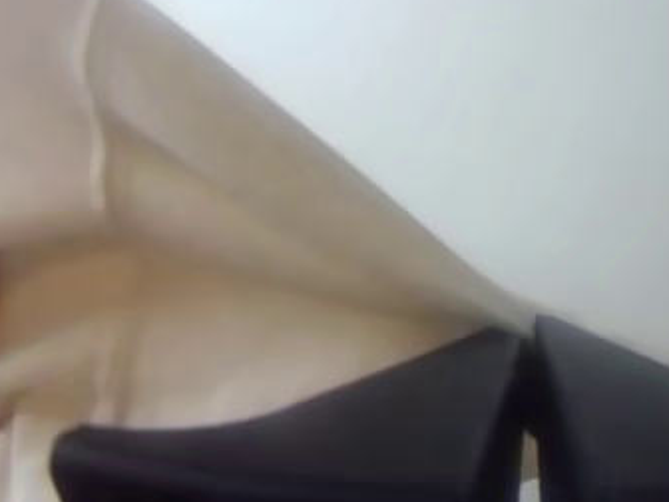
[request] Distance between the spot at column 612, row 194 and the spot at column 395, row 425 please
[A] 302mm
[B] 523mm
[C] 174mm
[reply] B
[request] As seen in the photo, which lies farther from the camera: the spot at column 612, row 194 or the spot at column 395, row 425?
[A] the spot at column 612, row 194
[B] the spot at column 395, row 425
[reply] A
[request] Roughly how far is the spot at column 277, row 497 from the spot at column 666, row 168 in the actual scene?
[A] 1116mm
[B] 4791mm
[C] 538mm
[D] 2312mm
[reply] C
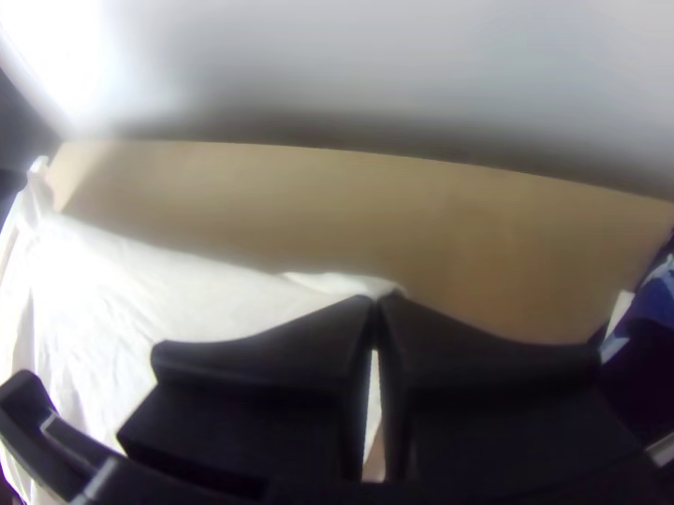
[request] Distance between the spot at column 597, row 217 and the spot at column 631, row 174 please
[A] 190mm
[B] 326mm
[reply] A
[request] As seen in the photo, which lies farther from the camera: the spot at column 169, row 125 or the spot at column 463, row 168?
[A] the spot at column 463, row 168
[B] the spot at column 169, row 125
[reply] B
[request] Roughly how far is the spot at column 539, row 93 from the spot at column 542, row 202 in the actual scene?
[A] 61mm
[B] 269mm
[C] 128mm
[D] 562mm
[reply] C
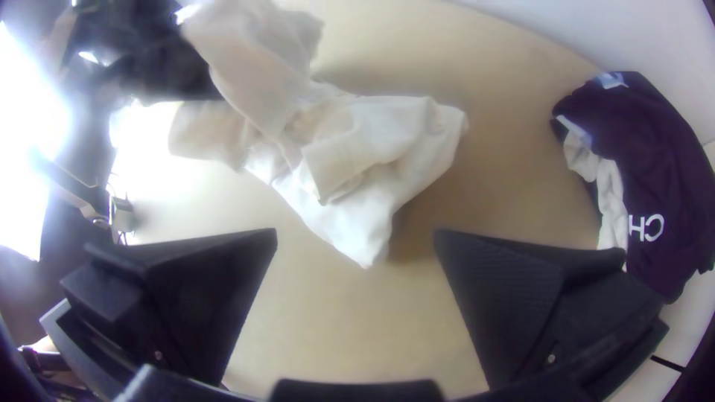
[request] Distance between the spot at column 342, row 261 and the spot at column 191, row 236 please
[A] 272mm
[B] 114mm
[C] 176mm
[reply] A
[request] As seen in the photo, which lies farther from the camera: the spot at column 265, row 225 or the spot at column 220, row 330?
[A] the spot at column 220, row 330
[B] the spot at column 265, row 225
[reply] B
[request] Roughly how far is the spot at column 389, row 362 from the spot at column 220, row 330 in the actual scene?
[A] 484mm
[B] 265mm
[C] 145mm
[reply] B
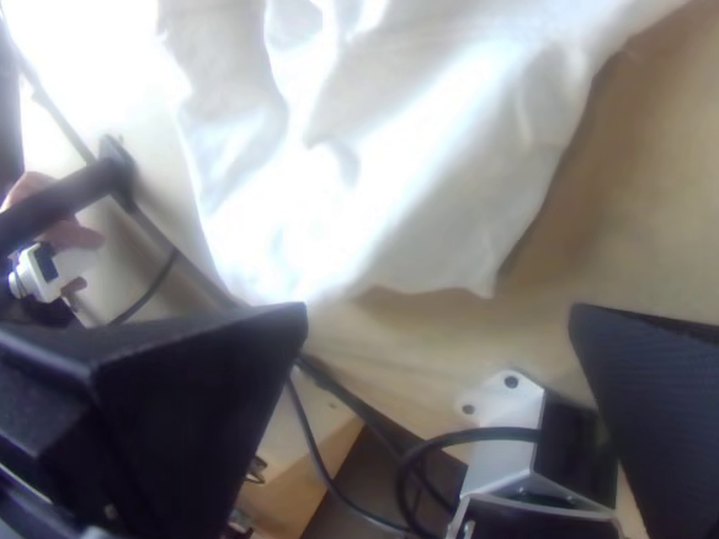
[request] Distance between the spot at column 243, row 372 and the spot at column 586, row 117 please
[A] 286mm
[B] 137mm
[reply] B
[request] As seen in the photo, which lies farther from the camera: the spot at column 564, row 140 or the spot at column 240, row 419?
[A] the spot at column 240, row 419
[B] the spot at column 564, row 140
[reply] B
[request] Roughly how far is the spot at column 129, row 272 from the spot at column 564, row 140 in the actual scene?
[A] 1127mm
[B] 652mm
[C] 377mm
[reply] C
